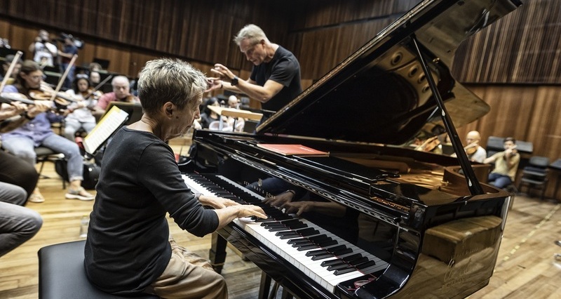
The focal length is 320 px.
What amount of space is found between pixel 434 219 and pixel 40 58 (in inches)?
375

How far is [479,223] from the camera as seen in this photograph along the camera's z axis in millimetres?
1295

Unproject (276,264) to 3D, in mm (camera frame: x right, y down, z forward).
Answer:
(-15, 449, 1268)

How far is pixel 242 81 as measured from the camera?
2688mm

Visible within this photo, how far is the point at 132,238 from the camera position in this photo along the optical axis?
1.18 metres

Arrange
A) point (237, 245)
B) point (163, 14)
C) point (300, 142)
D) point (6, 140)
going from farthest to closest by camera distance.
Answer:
point (163, 14) → point (6, 140) → point (300, 142) → point (237, 245)

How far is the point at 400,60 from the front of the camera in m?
1.87

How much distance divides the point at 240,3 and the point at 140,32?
411 cm

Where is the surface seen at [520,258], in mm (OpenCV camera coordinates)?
(2715, 1233, 3658)

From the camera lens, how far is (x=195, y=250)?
2.90 m

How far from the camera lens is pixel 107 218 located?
1.18 m

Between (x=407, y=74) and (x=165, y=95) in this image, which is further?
(x=407, y=74)

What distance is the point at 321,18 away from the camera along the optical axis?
512 inches

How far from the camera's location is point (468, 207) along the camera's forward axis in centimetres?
127

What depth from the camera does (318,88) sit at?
1.75 metres

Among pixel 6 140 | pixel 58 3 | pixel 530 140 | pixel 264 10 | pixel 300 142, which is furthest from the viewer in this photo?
pixel 264 10

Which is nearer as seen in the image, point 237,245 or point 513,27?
point 237,245

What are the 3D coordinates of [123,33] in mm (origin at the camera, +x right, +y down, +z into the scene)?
(-5260, -3878, 10812)

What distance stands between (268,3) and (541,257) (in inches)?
498

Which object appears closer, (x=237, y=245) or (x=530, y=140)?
(x=237, y=245)

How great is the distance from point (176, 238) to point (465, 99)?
9.53 feet

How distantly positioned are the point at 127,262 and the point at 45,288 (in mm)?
327

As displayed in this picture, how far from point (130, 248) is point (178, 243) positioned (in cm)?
191
